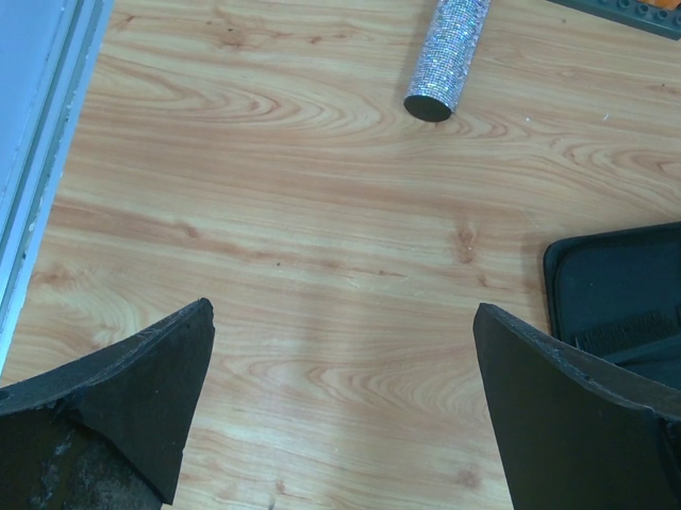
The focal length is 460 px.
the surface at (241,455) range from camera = 32.2 centimeters
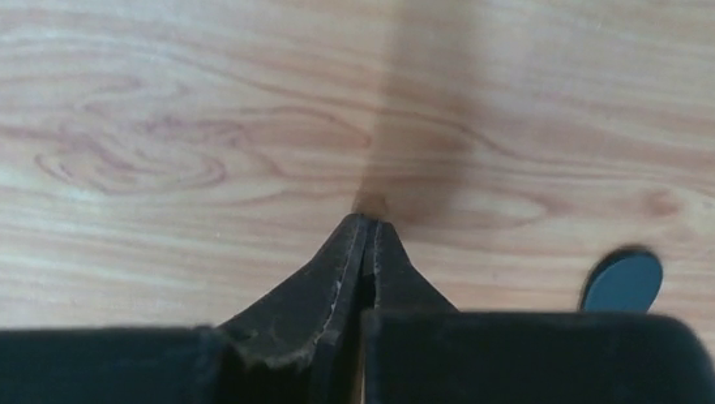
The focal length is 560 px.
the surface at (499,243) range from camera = 15.4 centimeters
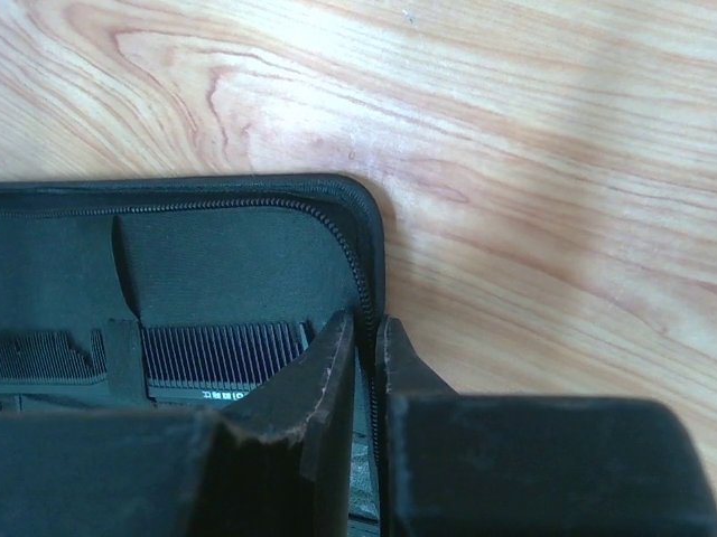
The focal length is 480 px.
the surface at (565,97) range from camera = 11.6 centimeters
